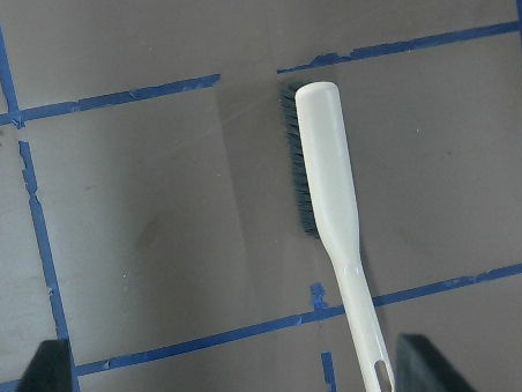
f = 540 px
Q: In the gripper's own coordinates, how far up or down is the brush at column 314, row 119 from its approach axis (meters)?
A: Up by 0.058 m.
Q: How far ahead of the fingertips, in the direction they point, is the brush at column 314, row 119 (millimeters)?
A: 294 mm.
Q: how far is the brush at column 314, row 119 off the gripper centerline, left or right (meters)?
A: Right by 0.091 m.
